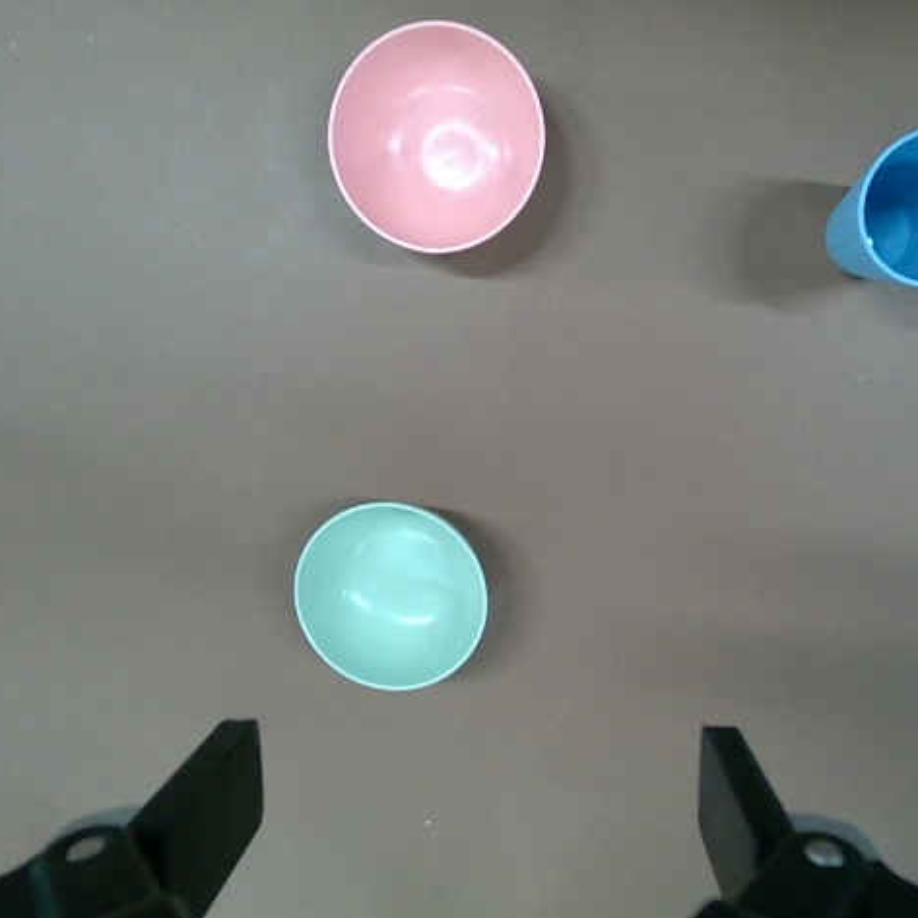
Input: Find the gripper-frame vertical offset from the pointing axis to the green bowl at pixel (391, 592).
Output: Move 0.08 m down.
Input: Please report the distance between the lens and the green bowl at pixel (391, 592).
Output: Looks like 0.56 m.
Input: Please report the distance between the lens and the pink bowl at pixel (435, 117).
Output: Looks like 0.50 m.
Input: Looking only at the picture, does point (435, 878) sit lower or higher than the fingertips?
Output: Point (435, 878) is lower in the picture.
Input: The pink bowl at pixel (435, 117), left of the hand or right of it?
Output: It's left for the pink bowl at pixel (435, 117).
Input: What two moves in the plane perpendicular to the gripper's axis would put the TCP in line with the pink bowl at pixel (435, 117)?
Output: Go 0.05 m left and 0.25 m up.
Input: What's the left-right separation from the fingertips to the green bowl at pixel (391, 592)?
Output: Roughly 0.09 m left.
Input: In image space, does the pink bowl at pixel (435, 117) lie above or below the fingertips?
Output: In the image, the pink bowl at pixel (435, 117) is above the fingertips.
